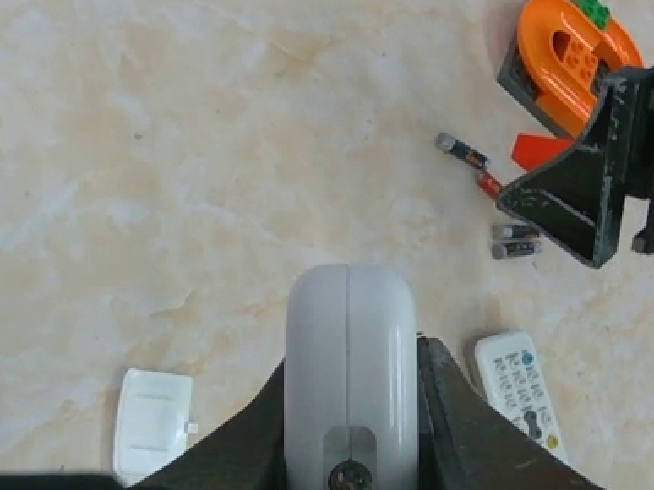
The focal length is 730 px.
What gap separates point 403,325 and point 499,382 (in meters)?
0.363

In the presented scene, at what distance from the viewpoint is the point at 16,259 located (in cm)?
33.4

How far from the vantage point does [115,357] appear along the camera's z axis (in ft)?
1.128

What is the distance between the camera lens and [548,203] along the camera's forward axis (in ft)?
1.290

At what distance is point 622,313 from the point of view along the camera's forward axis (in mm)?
552

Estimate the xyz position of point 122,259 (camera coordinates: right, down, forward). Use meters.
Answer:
(-0.098, 0.007, 0.359)

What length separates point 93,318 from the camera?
344mm

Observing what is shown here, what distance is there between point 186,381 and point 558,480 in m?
0.294

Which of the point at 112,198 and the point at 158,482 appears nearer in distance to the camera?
the point at 158,482

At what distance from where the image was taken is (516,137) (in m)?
0.540

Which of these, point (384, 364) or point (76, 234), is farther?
point (76, 234)

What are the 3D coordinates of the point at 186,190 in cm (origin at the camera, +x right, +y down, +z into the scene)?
(-7.3, -2.8, 38.7)

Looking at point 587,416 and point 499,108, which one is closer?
point 587,416

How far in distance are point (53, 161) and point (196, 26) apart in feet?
0.391

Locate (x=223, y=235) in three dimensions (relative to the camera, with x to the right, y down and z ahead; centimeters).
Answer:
(-5.4, -0.5, 39.1)

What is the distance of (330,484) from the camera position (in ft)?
0.284

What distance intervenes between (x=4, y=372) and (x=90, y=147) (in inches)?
4.53

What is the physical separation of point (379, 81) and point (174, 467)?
0.419 meters

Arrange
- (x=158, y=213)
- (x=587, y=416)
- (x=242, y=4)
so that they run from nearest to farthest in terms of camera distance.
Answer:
(x=158, y=213)
(x=242, y=4)
(x=587, y=416)

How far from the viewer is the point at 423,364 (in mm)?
135

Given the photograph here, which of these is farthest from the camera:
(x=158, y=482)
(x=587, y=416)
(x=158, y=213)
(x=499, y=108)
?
(x=499, y=108)

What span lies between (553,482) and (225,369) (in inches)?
11.83

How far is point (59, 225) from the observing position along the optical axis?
34.8 cm
